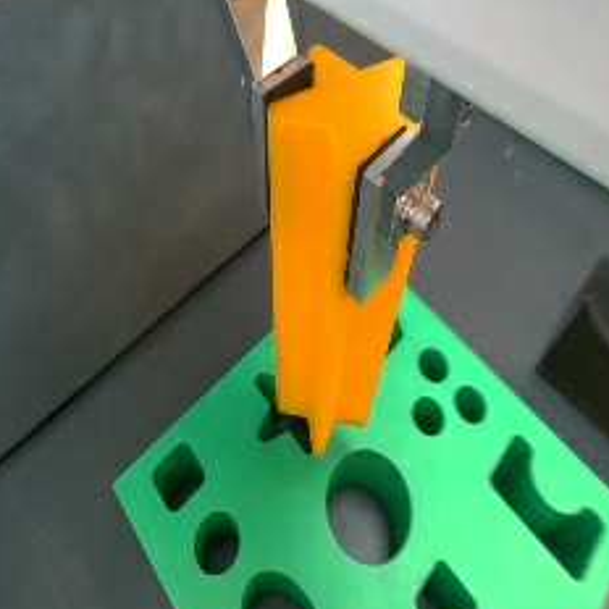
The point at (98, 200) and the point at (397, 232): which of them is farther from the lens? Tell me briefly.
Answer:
Probably the point at (98, 200).
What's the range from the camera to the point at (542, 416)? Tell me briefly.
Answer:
Close to 33.6 centimeters.
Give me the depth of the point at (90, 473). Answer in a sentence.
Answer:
That's 29.6 centimeters.
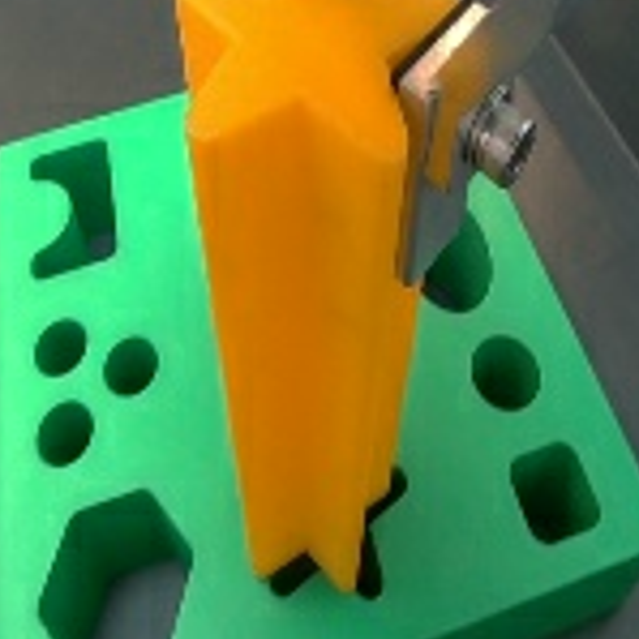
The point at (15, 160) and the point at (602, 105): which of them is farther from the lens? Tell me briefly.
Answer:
Probably the point at (602, 105).
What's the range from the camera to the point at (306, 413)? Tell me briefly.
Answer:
Close to 16.8 centimeters.
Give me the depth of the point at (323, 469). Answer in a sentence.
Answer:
That's 18.0 centimeters.
